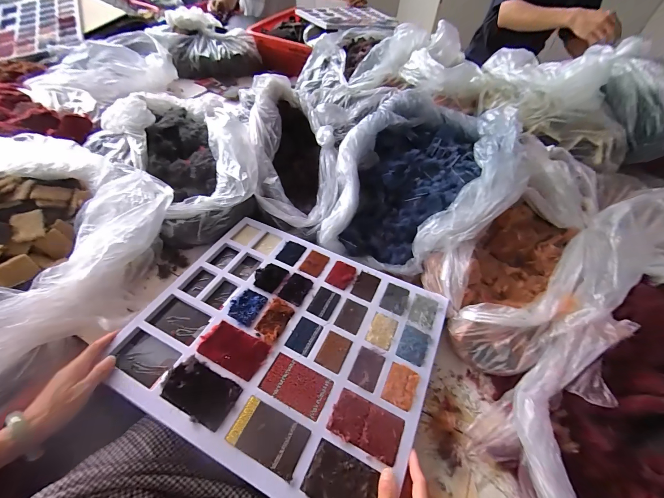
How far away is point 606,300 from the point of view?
0.39m

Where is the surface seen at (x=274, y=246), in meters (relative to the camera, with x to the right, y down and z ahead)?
(-0.114, -0.005, 0.559)

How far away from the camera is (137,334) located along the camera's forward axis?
16.68 inches

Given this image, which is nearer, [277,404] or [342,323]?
[277,404]

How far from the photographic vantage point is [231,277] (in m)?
0.49

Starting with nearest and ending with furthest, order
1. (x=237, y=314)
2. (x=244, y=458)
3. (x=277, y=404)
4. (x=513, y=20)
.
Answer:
(x=244, y=458) → (x=277, y=404) → (x=237, y=314) → (x=513, y=20)

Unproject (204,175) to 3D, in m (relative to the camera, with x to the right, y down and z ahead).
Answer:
(-0.272, -0.157, 0.603)

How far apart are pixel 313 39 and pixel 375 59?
423 mm

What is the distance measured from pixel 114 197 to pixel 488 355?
0.68 m

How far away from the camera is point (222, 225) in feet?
1.89

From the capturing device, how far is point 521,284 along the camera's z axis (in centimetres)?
50.3

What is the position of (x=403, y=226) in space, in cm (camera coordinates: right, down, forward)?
(14.6, -4.5, 57.9)

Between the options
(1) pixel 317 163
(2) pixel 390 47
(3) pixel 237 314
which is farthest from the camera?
(2) pixel 390 47

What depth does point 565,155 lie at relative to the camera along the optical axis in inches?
24.89

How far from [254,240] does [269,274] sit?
0.10m

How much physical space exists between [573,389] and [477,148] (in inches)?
17.04

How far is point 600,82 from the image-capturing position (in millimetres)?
675

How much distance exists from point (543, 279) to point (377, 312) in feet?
1.01

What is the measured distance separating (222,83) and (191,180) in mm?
768

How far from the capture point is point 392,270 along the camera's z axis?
0.56 meters

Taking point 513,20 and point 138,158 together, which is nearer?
point 138,158

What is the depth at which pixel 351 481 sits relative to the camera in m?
0.32

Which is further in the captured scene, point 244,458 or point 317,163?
point 317,163
